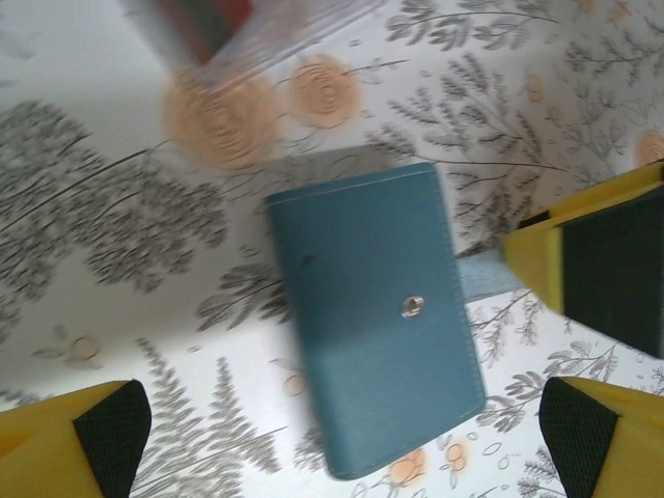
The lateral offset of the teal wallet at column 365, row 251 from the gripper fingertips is 9 mm right.
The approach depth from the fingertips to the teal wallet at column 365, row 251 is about 60 mm.
